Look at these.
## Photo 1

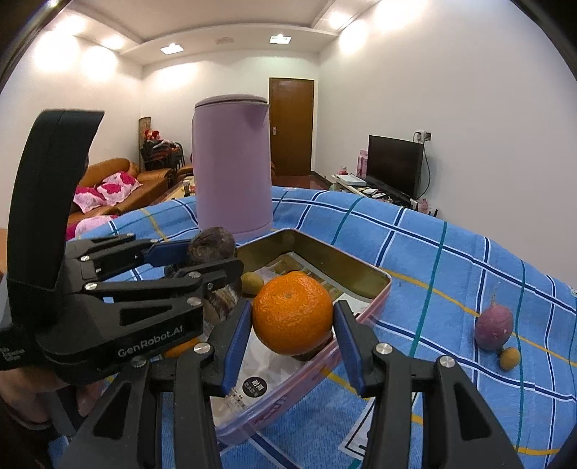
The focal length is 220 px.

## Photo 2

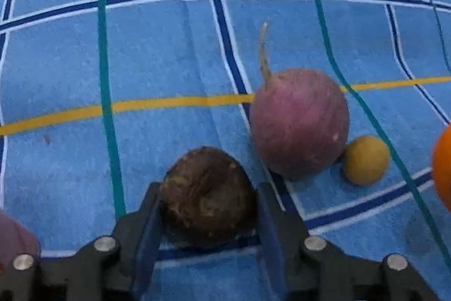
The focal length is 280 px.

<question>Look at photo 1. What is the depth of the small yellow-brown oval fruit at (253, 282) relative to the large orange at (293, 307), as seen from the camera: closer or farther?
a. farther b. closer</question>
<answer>a</answer>
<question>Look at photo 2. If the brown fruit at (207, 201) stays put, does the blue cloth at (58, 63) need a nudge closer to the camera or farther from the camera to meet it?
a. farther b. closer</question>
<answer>b</answer>
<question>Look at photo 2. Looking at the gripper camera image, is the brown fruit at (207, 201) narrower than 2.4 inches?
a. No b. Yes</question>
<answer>b</answer>
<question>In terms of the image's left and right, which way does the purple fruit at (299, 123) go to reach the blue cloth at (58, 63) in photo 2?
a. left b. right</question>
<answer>a</answer>
